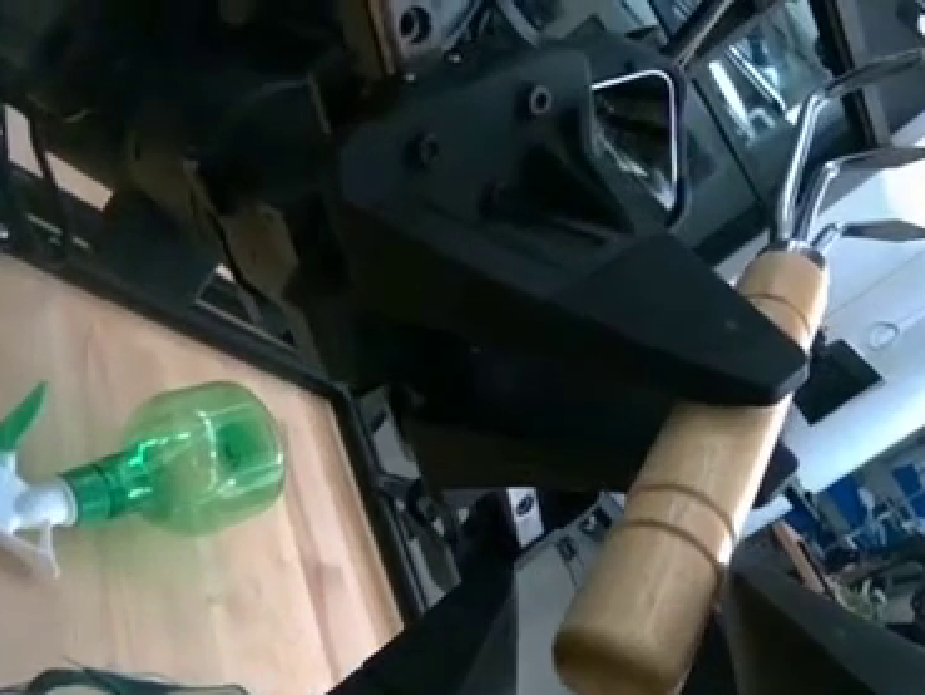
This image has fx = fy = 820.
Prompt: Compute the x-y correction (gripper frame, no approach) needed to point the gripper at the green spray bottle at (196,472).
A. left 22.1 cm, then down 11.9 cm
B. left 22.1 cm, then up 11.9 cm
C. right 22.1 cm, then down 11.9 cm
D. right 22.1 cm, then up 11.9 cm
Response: A. left 22.1 cm, then down 11.9 cm

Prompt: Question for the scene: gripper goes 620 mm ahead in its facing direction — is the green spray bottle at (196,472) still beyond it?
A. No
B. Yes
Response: A. No

